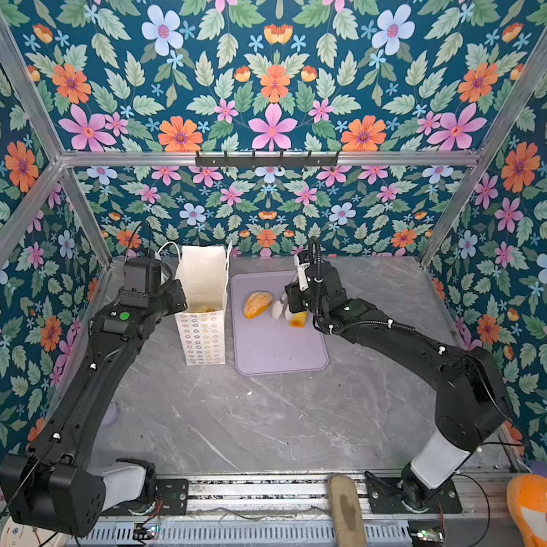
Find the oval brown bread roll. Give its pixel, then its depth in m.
(256, 303), 1.041 m
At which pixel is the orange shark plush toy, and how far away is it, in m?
(542, 510), 0.668 m
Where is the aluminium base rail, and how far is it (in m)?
(260, 511), 0.743 m
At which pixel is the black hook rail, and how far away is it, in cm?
(225, 161), 93.7 cm
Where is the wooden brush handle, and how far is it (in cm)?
(348, 524), 69.1 cm
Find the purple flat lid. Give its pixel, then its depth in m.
(112, 414), 0.860 m
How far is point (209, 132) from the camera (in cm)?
90.4
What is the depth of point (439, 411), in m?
0.499
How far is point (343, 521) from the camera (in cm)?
69.5
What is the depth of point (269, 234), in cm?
119.0
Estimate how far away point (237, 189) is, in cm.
105.0
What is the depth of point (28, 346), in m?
0.866
